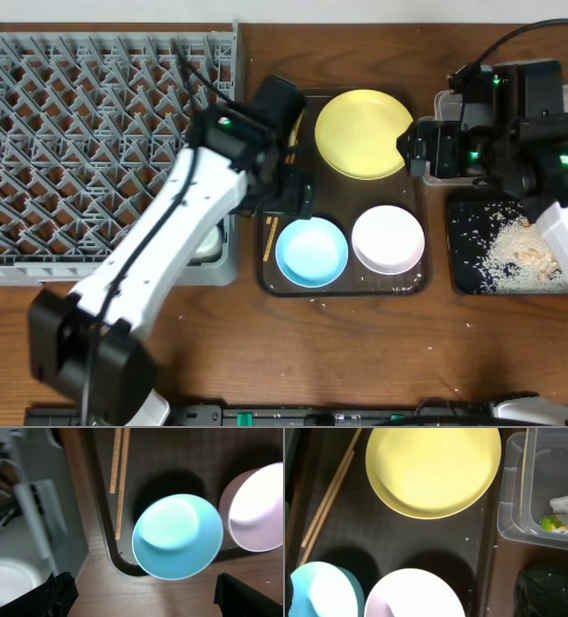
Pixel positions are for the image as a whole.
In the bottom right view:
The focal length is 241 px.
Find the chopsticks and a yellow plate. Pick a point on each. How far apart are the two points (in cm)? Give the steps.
Chopsticks: pixel (335, 490), depth: about 38.1 cm
Yellow plate: pixel (432, 452), depth: about 34.6 cm
Offset in the image plane: about 15.9 cm
Depth offset = 38.1 - 34.6 = 3.5 cm
Straight-line distance = sqrt(offset in the image plane^2 + depth offset^2) = sqrt(15.9^2 + 3.5^2) = 16.3 cm
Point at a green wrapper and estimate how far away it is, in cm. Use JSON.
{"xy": [554, 523], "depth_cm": 24.9}
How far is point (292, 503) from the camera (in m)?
0.405
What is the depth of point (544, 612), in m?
0.079
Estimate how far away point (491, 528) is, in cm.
30.7
